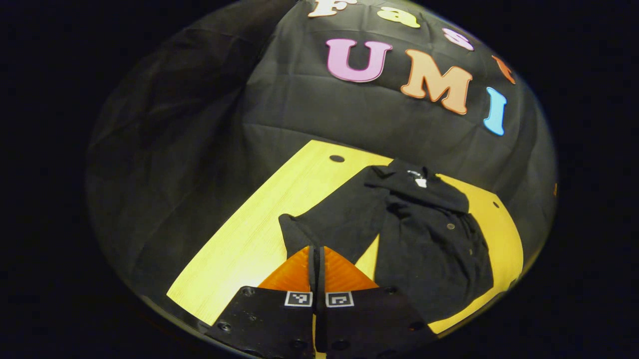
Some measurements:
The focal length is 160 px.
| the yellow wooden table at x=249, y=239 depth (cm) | 21 |
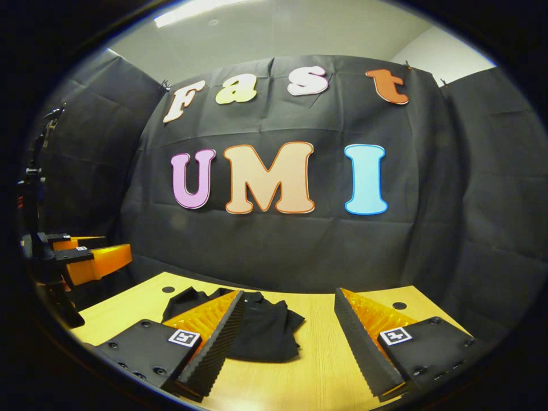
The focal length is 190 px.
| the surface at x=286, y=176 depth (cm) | 67 |
